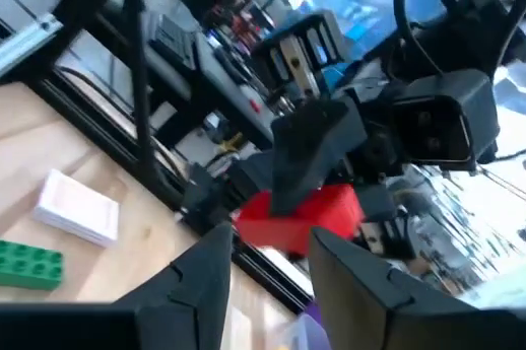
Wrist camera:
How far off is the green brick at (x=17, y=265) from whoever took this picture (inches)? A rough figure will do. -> ~11 inches
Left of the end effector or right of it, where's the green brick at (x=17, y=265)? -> Left
